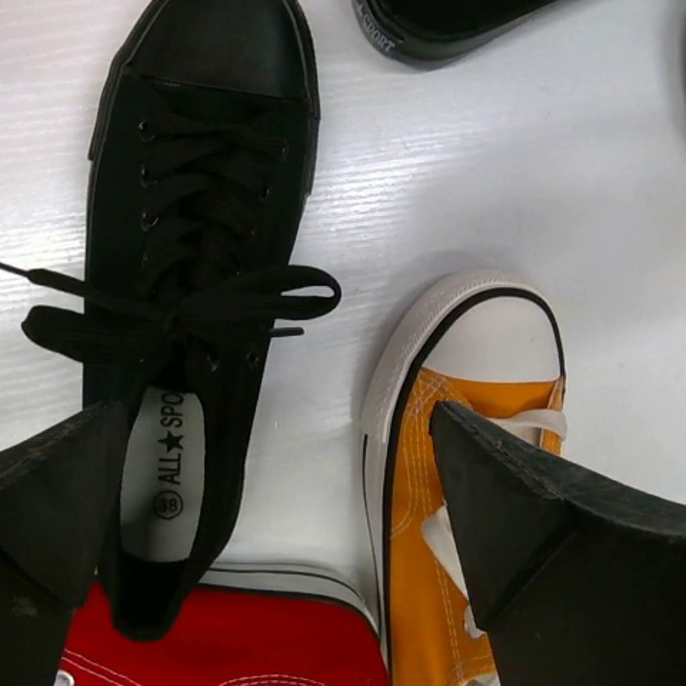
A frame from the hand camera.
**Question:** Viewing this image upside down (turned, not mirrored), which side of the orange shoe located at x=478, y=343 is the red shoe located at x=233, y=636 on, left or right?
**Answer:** right

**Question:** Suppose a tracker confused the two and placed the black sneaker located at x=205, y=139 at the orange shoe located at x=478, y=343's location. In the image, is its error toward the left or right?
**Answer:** right

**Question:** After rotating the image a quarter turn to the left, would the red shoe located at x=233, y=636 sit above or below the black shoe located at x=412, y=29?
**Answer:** below

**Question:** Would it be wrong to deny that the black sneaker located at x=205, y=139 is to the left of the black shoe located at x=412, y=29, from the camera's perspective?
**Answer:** yes

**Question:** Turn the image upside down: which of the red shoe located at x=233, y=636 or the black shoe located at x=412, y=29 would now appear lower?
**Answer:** the black shoe

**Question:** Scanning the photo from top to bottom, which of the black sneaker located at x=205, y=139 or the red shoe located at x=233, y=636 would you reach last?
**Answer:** the red shoe

